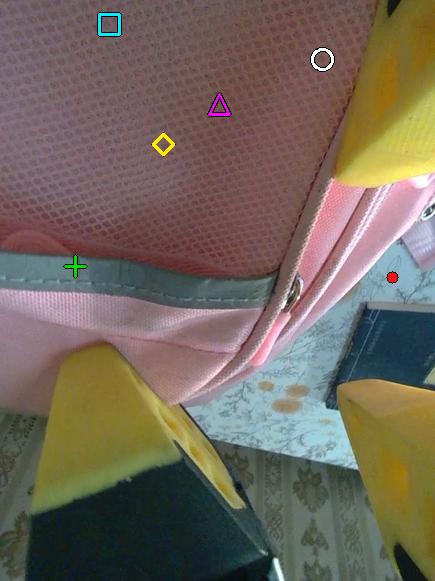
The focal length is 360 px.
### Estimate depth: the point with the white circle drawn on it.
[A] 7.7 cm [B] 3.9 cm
A

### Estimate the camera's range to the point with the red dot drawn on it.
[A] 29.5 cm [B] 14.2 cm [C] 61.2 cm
A

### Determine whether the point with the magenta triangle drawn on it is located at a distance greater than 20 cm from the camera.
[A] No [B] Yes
A

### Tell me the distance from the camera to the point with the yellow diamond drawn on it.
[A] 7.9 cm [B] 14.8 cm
A

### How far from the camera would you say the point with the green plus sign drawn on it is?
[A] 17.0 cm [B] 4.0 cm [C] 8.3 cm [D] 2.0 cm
C

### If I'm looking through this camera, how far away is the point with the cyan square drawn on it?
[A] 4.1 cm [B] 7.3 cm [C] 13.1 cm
B

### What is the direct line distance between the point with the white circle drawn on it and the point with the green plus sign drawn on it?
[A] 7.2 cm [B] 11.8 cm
A

